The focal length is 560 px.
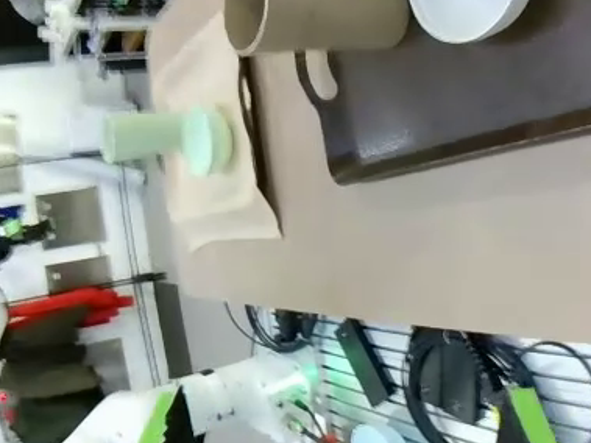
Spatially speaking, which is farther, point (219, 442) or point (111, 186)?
point (111, 186)

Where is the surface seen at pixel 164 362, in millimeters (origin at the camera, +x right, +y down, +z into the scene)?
(-1080, 1143, 4457)

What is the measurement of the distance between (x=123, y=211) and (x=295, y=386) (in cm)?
370.1

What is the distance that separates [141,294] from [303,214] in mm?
3917

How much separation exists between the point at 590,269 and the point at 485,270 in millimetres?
110

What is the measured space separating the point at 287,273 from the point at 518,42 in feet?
1.586

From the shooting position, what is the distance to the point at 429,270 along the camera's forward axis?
55.0 cm

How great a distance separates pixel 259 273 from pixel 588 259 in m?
0.560

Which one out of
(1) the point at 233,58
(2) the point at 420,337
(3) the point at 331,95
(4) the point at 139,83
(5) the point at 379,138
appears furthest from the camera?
(4) the point at 139,83

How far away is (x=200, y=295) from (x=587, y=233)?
2.800 ft

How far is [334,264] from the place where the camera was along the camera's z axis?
695 millimetres

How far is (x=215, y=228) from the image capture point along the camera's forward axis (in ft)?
3.271

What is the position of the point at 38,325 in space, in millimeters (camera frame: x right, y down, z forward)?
(-1914, 749, 3860)

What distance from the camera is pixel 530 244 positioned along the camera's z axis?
17.33 inches

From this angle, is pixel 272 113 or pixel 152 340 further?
pixel 152 340

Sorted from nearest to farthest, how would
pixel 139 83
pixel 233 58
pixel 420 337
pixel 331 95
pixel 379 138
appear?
1. pixel 379 138
2. pixel 331 95
3. pixel 420 337
4. pixel 233 58
5. pixel 139 83

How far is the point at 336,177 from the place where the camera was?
624 millimetres

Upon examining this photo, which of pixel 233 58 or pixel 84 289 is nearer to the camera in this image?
pixel 233 58

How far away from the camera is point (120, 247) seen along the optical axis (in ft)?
14.540

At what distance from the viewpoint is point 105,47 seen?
3573mm

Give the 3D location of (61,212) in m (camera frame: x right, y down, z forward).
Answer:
(-1.847, -0.077, 4.220)

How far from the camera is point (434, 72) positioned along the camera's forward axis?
19.74 inches

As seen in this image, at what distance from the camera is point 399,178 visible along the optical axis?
572mm
